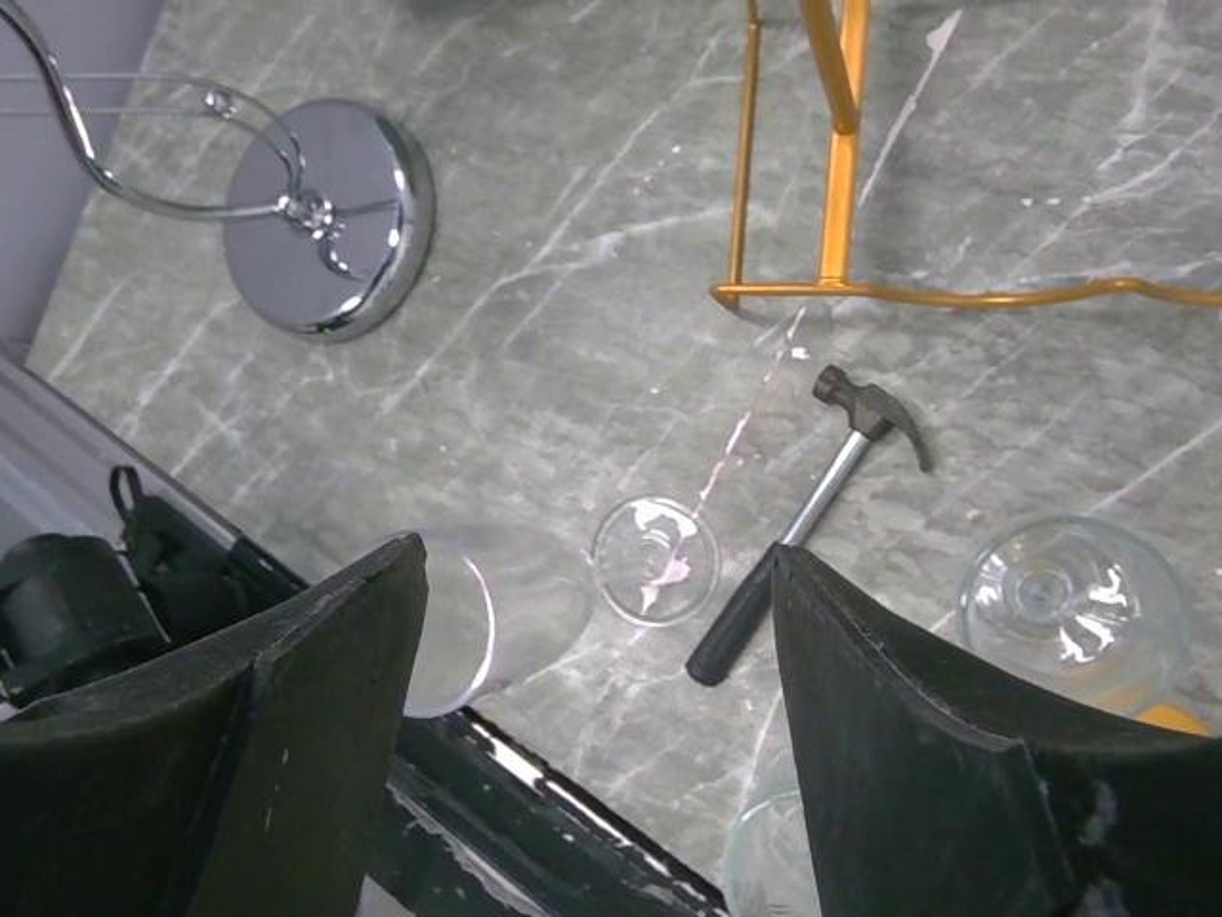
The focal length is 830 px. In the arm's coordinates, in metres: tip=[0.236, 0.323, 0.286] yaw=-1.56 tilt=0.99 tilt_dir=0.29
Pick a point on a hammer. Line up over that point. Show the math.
Hammer: at (814, 497)
Spot straight below the gripper: (834, 527)
Offset right in the picture ≈ -0.008 m
Offset up in the picture ≈ 0.014 m
Picture right, in the arm's axes = (cos(yaw), sin(yaw)) = (cos(-1.56), sin(-1.56)) = (0.011, -1.000)
Picture up, in the arm's axes = (-sin(yaw), cos(yaw)) = (1.000, 0.011)
Move = offset right × picture right + offset up × picture up = -0.008 × (0.011, -1.000) + 0.014 × (1.000, 0.011) = (0.014, 0.008) m
Goal = tip + move = (0.236, 0.323) + (0.014, 0.008) = (0.250, 0.331) m
Distance to move = √(0.014² + 0.008²) = 0.016 m
Lined up before the move (within 0.02 m)? 0.016 < 0.02, so yes
